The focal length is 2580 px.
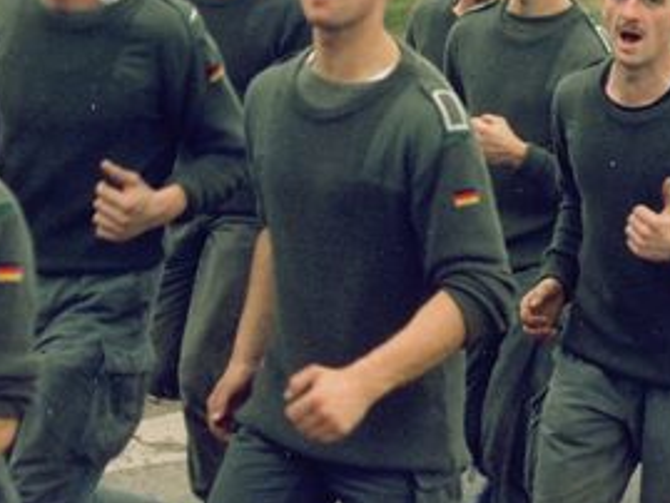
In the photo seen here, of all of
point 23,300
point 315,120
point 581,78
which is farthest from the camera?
point 581,78

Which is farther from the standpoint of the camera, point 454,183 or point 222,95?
point 222,95

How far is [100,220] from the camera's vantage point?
6324mm

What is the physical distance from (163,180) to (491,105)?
1.54 meters

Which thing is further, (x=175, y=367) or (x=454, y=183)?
(x=175, y=367)

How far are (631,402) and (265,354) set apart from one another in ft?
3.99

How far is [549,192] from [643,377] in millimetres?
1191

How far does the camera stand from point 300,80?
595cm

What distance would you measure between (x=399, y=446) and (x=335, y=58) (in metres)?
0.89

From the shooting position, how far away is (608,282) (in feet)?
22.4

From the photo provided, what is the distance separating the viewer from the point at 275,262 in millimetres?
5976

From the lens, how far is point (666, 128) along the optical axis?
6710 millimetres

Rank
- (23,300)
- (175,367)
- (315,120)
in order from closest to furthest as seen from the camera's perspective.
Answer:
(23,300) → (315,120) → (175,367)

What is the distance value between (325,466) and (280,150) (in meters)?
0.73

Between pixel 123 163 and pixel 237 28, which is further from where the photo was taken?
pixel 237 28

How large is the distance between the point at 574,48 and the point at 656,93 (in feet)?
3.92

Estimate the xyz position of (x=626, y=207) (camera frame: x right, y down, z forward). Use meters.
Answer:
(0.77, -0.11, 6.76)

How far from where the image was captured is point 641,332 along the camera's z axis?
22.3 ft

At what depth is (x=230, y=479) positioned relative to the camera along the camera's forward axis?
5.99 metres

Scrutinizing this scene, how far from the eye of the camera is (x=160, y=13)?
671 cm

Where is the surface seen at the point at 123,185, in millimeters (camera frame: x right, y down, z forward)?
(-525, -164, 6402)

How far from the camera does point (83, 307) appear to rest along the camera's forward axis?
662cm

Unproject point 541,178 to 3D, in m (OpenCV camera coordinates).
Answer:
(0.62, -0.22, 7.73)
